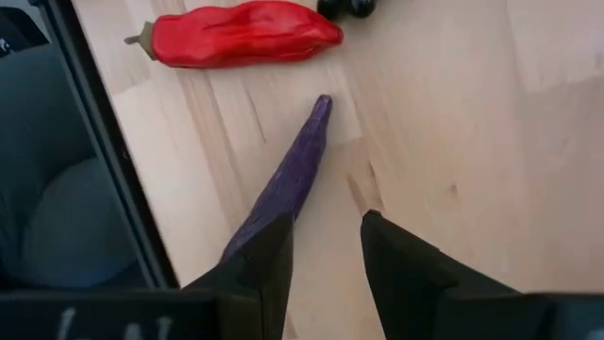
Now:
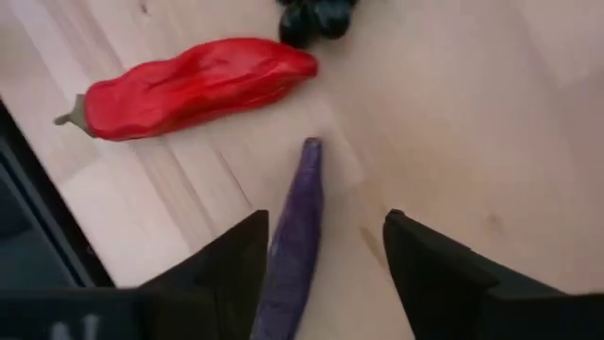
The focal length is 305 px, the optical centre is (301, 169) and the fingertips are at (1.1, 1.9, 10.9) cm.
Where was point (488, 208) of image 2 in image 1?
[451, 179]
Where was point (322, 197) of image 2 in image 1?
[324, 143]
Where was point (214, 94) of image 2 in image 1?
[258, 43]
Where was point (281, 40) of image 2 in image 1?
[318, 10]
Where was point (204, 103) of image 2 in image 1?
[248, 49]
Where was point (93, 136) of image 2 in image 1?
[153, 58]
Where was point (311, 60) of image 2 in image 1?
[338, 32]
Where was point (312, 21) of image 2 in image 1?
[345, 0]
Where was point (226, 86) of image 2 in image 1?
[268, 38]
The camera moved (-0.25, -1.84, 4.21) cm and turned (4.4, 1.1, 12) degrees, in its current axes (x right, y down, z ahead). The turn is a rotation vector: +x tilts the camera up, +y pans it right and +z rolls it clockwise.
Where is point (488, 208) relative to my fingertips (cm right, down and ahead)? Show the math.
In image 1: (451, 179)
Lens distortion: small
With the camera's turn undone = (451, 179) rotated by (-4.4, -1.1, -12) degrees = (445, 172)
Parallax in x = 445 - 488 = -43 px
Pixels from centre = 445 - 301 = 144 px
Depth = (focal length * move right - pixels from centre * move ahead) / parallax = (305 * (-0.25) - 144 * 4.21) / (-43) = (-76.25 - 606.24) / (-43) = -682.49 / (-43) = 15.9 cm
Right of the camera = (x - centre x) * depth / focal length = (488 - 301) * 15.9 / 305 = 9.7 cm
Down from the camera = (y - centre y) * depth / focal length = (208 - 169) * 15.9 / 305 = 2.0 cm
From the fingertips = (right, down, depth) - fingertips = (9.7, 2.0, 15.9) - (1.1, 1.9, 10.9) = (8.6, 0.1, 5.0) cm
Between the fingers? no
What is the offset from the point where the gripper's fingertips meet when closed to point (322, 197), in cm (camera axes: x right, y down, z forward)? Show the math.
In image 1: (324, 143)
Lens distortion: small
With the camera's turn undone = (324, 143) rotated by (-4.4, -1.1, -12) degrees = (315, 163)
Parallax in y = 163 - 197 = -34 px
Pixels from centre = 163 - 169 = -6 px
Depth = (focal length * move down - pixels from centre * move ahead) / parallax = (305 * (-1.84) - (-6) * 4.21) / (-34) = (-561.2 - (-25.26)) / (-34) = -535.94 / (-34) = 15.8 cm
Right of the camera = (x - centre x) * depth / focal length = (322 - 301) * 15.8 / 305 = 1.1 cm
Down from the camera = (y - centre y) * depth / focal length = (197 - 169) * 15.8 / 305 = 1.5 cm
From the fingertips = (right, down, depth) - fingertips = (1.1, 1.5, 15.8) - (1.1, 1.9, 10.9) = (0.0, -0.4, 4.9) cm
Between the fingers? no
